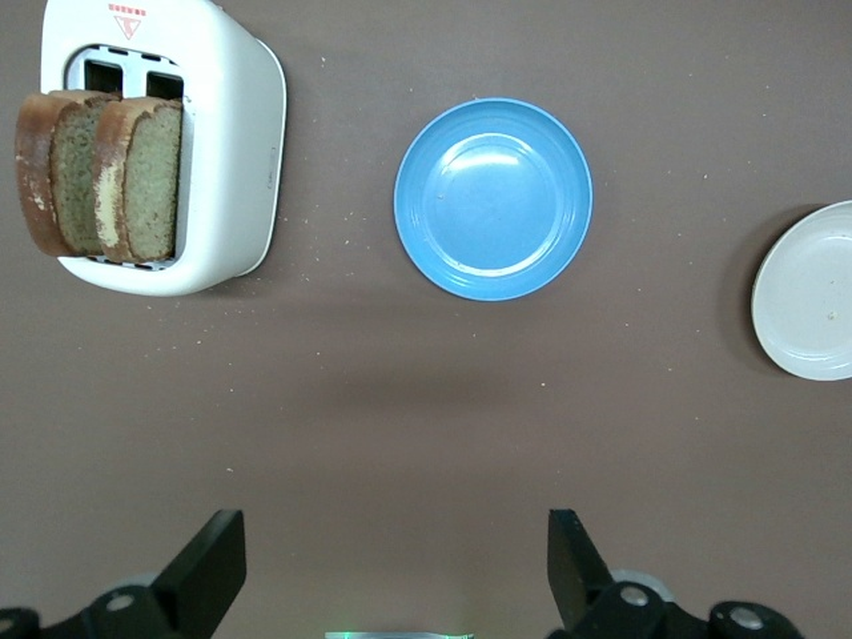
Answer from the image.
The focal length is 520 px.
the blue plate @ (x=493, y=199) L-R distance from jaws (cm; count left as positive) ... -7.4
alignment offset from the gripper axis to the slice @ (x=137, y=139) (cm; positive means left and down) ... (+16.8, -16.2)
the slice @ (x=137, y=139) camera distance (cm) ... 31.1
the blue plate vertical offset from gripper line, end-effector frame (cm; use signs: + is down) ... -16.0
